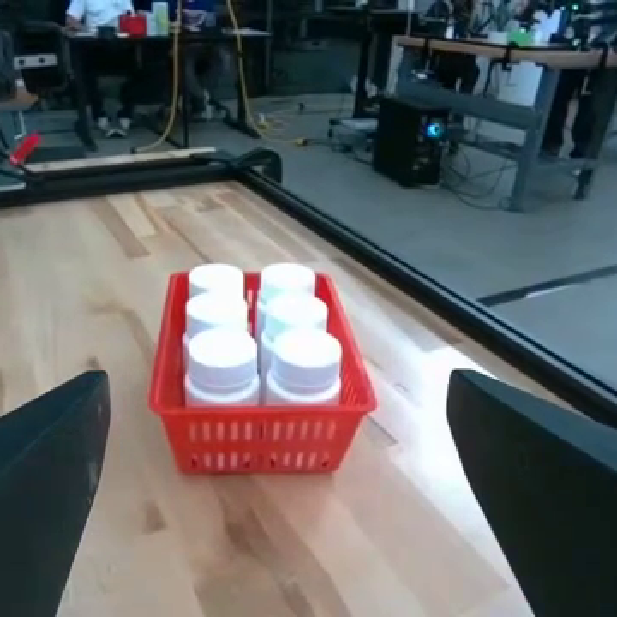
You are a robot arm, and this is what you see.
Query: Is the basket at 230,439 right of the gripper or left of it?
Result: Left, I think.
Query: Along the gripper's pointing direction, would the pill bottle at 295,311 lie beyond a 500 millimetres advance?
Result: no
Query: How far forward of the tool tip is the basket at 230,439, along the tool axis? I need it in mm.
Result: Roughly 151 millimetres ahead of the tips.
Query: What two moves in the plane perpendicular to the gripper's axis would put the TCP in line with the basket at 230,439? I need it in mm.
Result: To line the gripper up with the basket at 230,439 in its own frame, it should move 16 millimetres to the left and 112 millimetres down.
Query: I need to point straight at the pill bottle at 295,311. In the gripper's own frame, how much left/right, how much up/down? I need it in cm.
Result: It's 2.1 centimetres to the right and 6.2 centimetres down.
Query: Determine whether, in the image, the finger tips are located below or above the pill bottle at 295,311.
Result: In the image, the finger tips are below the pill bottle at 295,311.
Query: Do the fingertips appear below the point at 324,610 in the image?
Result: No.
